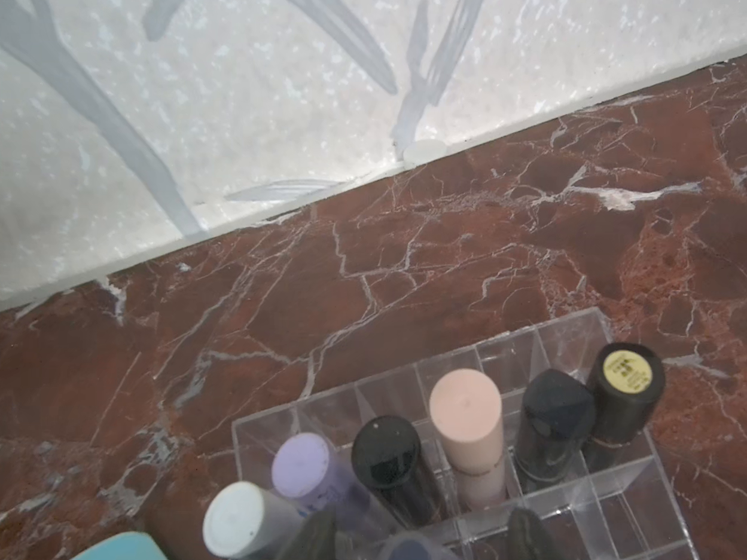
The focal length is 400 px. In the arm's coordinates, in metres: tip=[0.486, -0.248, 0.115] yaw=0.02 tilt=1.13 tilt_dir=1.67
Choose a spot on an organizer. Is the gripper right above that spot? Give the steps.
Organizer: at (635, 542)
Where the gripper would land: (428, 541)
Gap right in the picture ~ 0.076 m
Gap up in the picture ~ 0.010 m
Picture right, in the arm's axes = (cos(yaw), sin(yaw)) = (cos(0.02), sin(0.02)) = (1.000, 0.020)
Picture up, in the arm's axes = (-sin(yaw), cos(yaw)) = (-0.020, 1.000)
Move = gap right * picture right + gap up * picture up = 0.076 * (1.000, 0.020) + 0.010 * (-0.020, 1.000) = (0.076, 0.012) m
New position = tip + move = (0.486, -0.248) + (0.076, 0.012) = (0.562, -0.236) m
Distance to move = sqrt(0.076**2 + 0.012**2) = 0.077 m
Lined up (within 0.02 m)? 0.077 >= 0.02, so no
